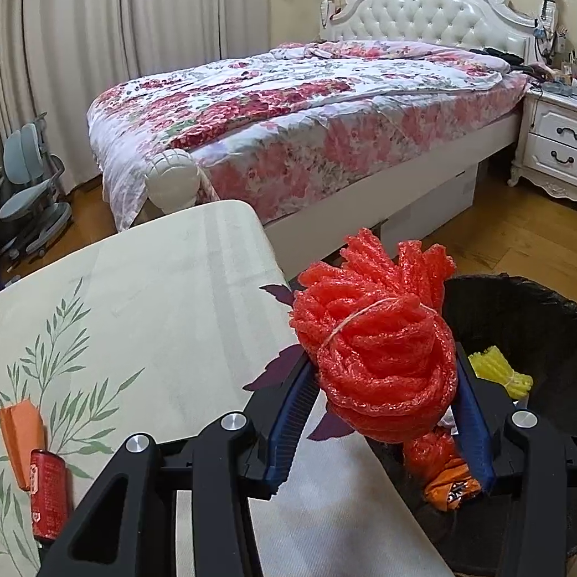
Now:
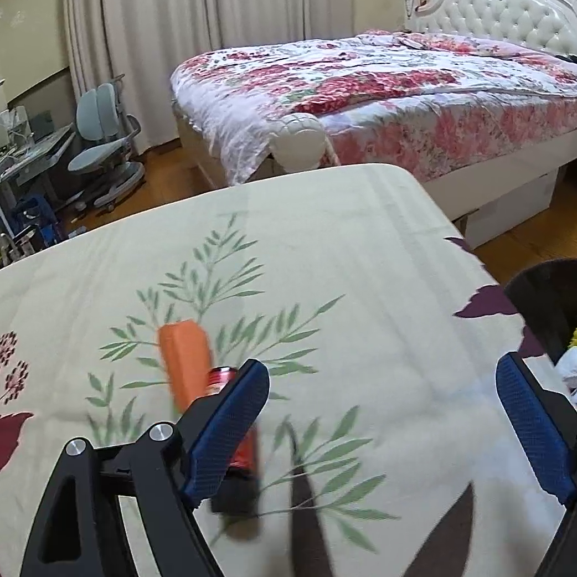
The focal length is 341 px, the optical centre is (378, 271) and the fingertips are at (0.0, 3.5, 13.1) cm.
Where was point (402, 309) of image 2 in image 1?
[193, 380]
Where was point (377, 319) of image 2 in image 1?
[169, 394]
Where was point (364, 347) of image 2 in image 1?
[151, 426]
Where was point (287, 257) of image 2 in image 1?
[110, 326]
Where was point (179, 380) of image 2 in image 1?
[16, 460]
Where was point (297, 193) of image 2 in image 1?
[135, 248]
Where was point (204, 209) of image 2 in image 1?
[61, 274]
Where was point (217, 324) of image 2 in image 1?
[52, 401]
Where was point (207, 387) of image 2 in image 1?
[30, 467]
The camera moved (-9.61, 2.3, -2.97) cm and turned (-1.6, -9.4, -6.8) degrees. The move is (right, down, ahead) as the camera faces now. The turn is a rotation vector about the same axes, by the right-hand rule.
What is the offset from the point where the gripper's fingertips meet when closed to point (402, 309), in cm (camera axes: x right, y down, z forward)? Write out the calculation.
Match in image 1: (193, 380)
Lens distortion: too large to triangulate
Depth ~ 20.9 cm
Right of the camera = (x - centre x) * depth / focal length = (402 - 378) * 20.9 / 341 = 1.5 cm
Down from the camera = (y - centre y) * depth / focal length = (309 - 271) * 20.9 / 341 = 2.3 cm
Offset = (right, down, depth) - fingertips = (1.5, 2.3, 20.9) - (0.0, 3.5, 13.1) = (1.5, -1.2, 7.8) cm
Between the fingers? no
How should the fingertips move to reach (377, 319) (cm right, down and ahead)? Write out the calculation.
Match in image 1: (169, 394)
Lens distortion: too large to triangulate
Depth ~ 20.2 cm
Right of the camera = (x - centre x) * depth / focal length = (377 - 378) * 20.2 / 341 = -0.1 cm
Down from the camera = (y - centre y) * depth / focal length = (319 - 271) * 20.2 / 341 = 2.8 cm
Offset = (right, down, depth) - fingertips = (-0.1, 2.8, 20.2) - (0.0, 3.5, 13.1) = (-0.1, -0.7, 7.1) cm
Between the fingers? no
